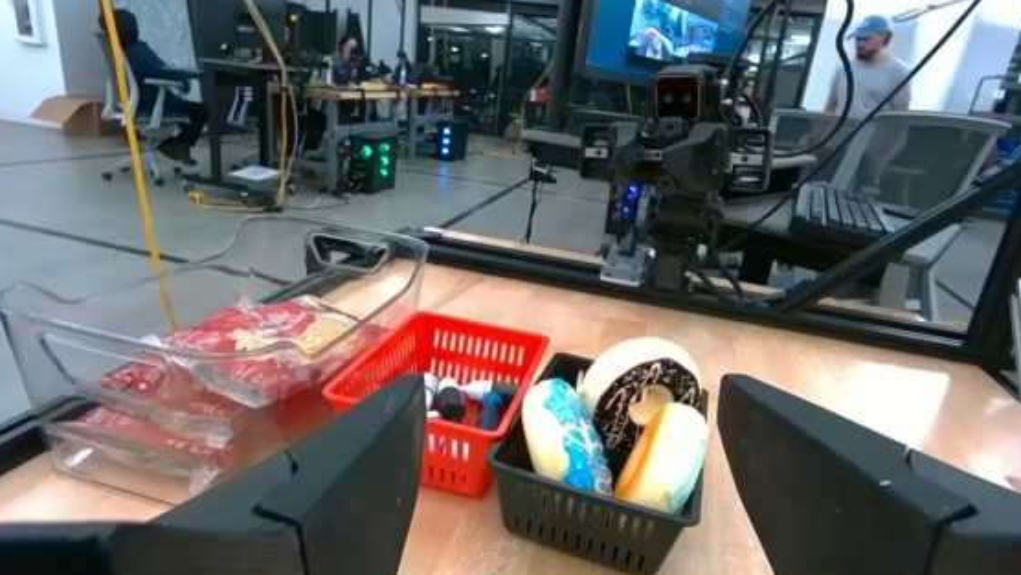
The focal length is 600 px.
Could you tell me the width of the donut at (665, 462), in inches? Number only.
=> 1.5
